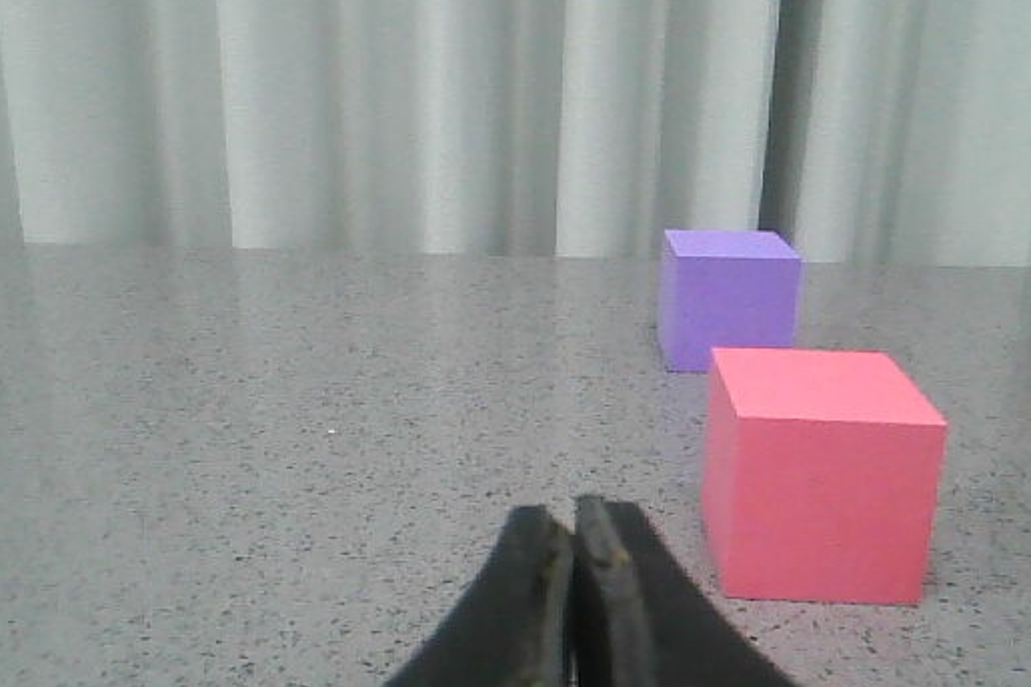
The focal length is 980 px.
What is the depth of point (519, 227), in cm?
73.2
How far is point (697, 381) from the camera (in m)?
0.477
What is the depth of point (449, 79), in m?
0.665
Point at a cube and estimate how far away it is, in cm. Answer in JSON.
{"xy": [823, 439], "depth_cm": 28.3}
